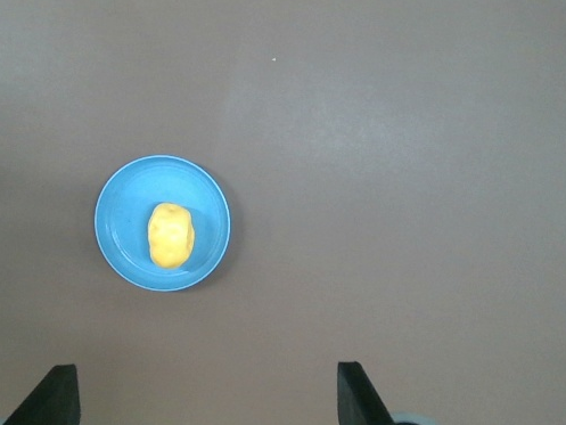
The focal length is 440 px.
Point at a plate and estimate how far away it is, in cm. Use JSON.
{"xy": [122, 231], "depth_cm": 65.7}
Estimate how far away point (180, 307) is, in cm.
67.5
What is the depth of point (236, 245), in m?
0.657
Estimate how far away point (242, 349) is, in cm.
67.7
